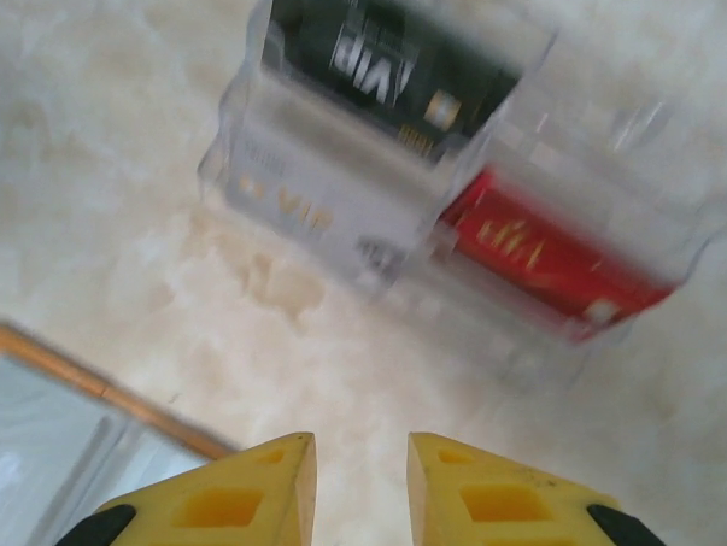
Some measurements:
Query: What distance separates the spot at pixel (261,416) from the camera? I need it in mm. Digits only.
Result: 223
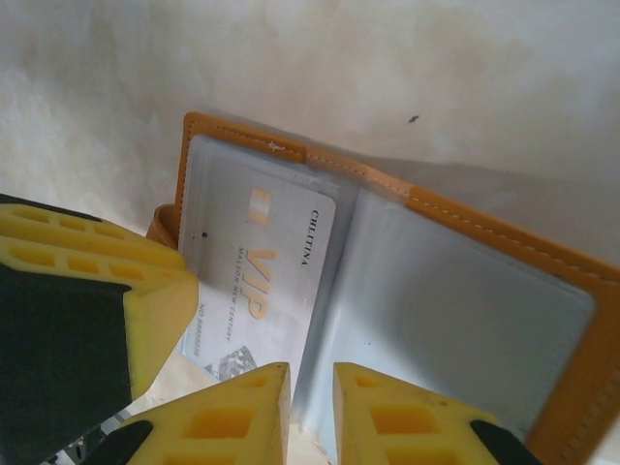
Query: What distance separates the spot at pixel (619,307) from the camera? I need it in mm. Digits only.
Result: 79
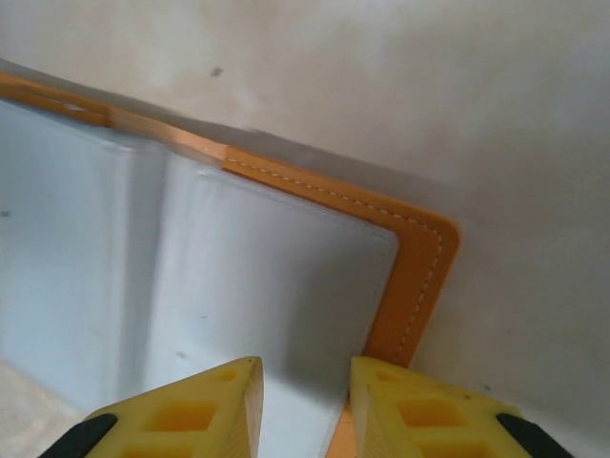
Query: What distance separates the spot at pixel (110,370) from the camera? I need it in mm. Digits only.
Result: 118
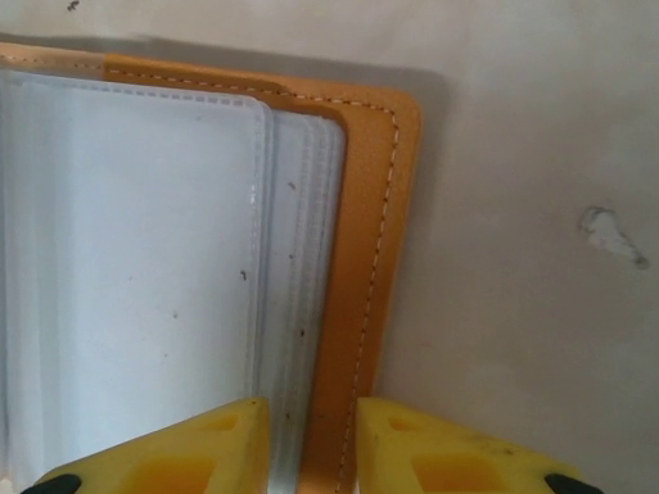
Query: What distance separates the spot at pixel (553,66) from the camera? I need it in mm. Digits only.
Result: 77
